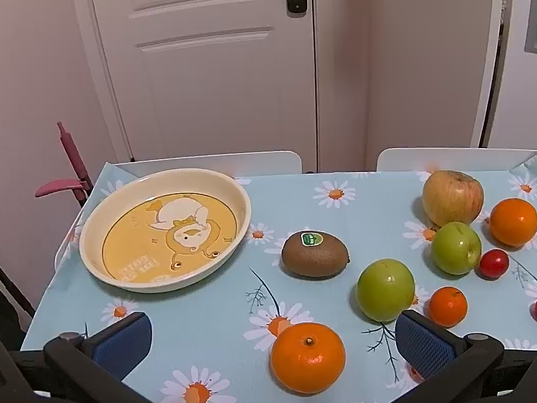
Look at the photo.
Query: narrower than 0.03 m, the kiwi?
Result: No
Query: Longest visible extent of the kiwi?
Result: It's 0.065 m long.
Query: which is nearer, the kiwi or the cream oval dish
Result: The kiwi is closest.
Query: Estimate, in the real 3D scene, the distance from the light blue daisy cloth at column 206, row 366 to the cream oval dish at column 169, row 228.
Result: About 0.188 m apart.
